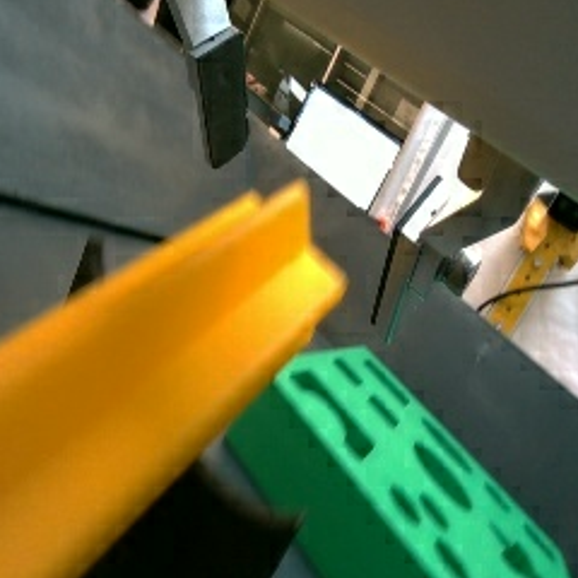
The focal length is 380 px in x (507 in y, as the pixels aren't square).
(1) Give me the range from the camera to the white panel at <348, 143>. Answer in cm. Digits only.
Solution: 223.9
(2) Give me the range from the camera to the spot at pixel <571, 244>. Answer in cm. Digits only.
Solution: 50.3
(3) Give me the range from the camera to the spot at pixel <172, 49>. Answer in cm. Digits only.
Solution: 49.3
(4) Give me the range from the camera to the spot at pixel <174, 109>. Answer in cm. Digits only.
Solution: 47.7
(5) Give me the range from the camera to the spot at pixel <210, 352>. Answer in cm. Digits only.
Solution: 11.0
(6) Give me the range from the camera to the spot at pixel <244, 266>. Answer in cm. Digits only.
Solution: 11.9
